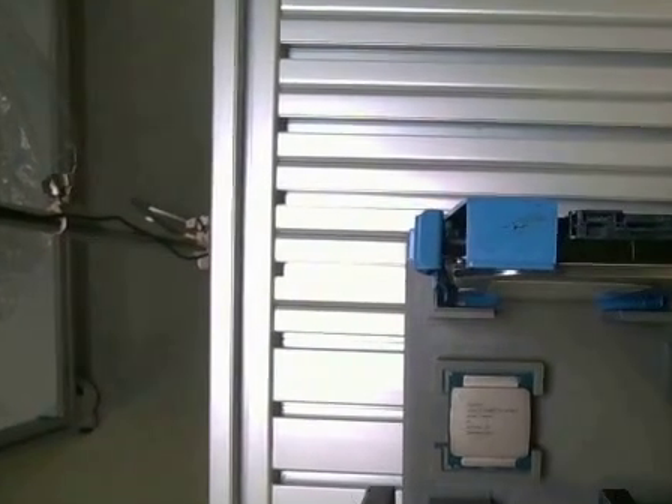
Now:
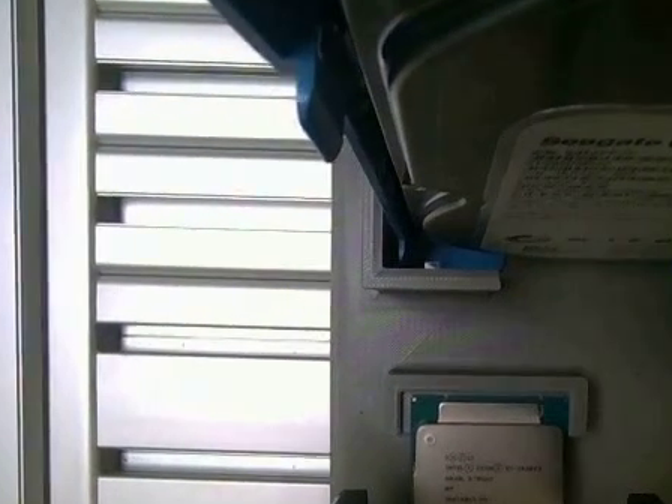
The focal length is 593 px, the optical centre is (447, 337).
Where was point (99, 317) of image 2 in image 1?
[275, 328]
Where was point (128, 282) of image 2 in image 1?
[291, 309]
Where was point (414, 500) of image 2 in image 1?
[450, 427]
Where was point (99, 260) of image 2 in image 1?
[276, 297]
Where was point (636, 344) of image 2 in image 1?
[572, 345]
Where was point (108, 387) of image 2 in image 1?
[279, 367]
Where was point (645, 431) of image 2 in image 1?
[577, 393]
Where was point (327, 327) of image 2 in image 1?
[402, 335]
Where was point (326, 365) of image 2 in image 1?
[401, 355]
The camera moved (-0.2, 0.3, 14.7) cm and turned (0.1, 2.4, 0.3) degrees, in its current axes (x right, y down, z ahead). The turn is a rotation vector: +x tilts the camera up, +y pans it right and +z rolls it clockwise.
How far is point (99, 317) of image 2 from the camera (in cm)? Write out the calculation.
In image 1: (275, 328)
Lens distortion: small
With the camera's turn undone = (275, 328) rotated by (-0.1, -2.4, -0.3) degrees = (248, 330)
Parallax in x = 248 - 99 = 149 px
Pixels from centre = 248 - 447 = -199 px
Depth = (focal length * move right - pixels from centre * move ahead) / parallax = (593 * (-0.2) - (-199) * 14.7) / 149 = (-118.6 - (-2925.3)) / 149 = 2806.7 / 149 = 18.8 cm
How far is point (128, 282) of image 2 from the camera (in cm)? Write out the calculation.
In image 1: (291, 309)
Lens distortion: small
With the camera's turn undone = (291, 309) rotated by (-0.1, -2.4, -0.3) degrees = (264, 311)
Parallax in x = 264 - 128 = 136 px
Pixels from centre = 264 - 447 = -183 px
Depth = (focal length * move right - pixels from centre * move ahead) / parallax = (593 * (-0.2) - (-183) * 14.7) / 136 = (-118.6 - (-2690.1)) / 136 = 2571.5 / 136 = 18.9 cm
